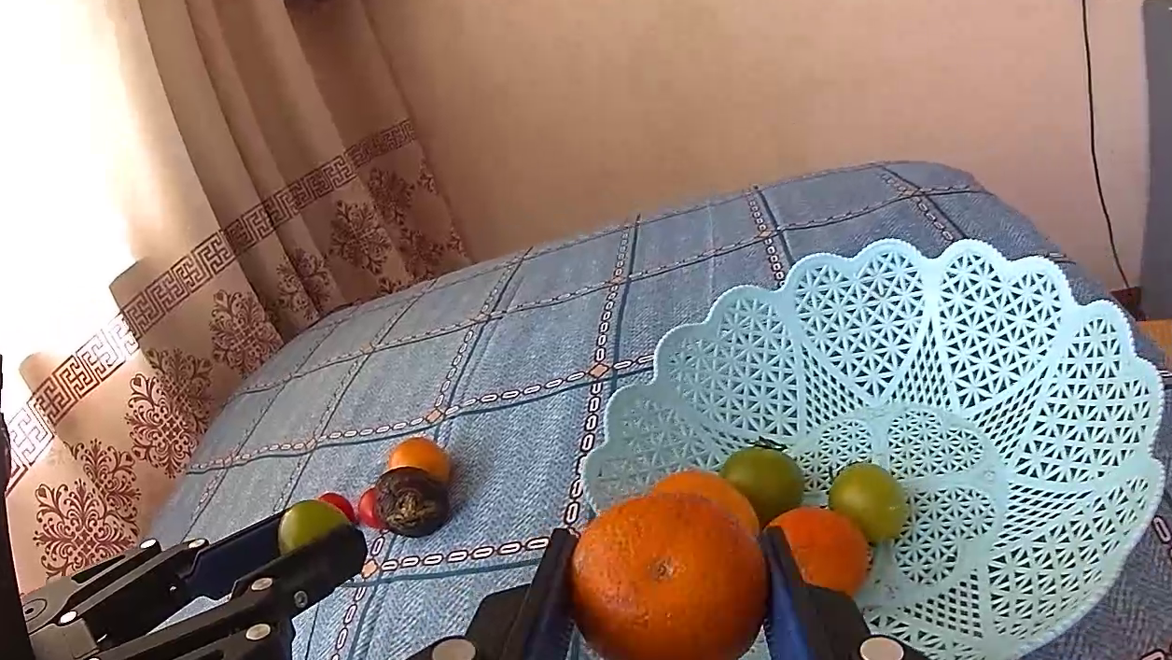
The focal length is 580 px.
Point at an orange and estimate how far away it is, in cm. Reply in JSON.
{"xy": [664, 574], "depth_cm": 9.9}
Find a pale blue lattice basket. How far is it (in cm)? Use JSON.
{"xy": [1011, 401], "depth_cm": 21.7}
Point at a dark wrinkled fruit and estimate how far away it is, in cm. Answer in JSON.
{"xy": [411, 498], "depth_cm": 28.2}
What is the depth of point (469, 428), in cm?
36.3
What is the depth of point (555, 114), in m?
1.085
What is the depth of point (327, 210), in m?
0.808
